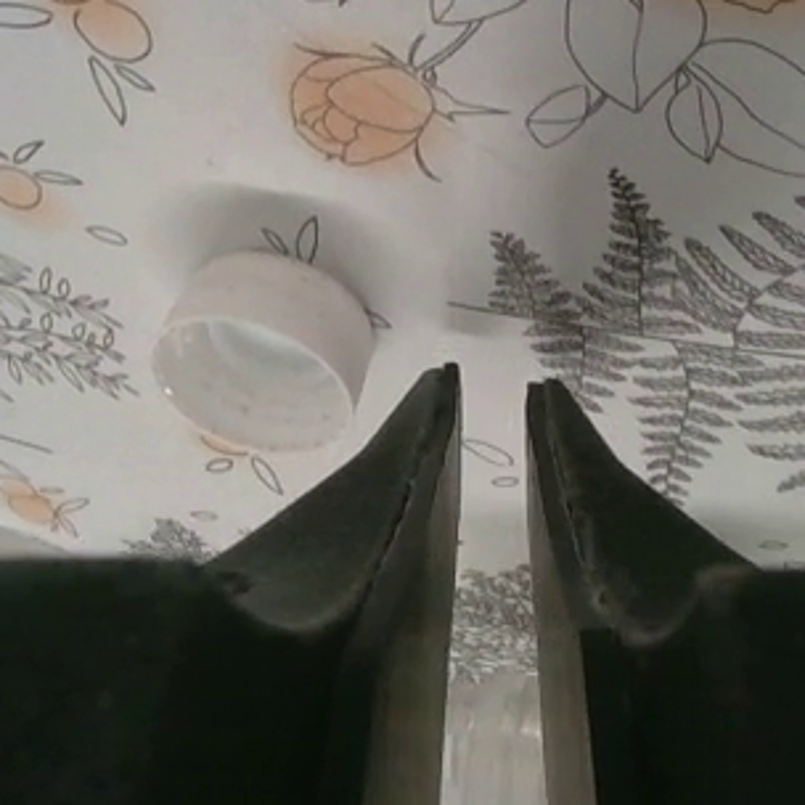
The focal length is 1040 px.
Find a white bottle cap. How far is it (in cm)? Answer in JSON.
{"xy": [266, 345], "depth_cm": 16.2}
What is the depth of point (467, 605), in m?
0.211
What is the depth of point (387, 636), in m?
0.066
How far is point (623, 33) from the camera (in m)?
0.116
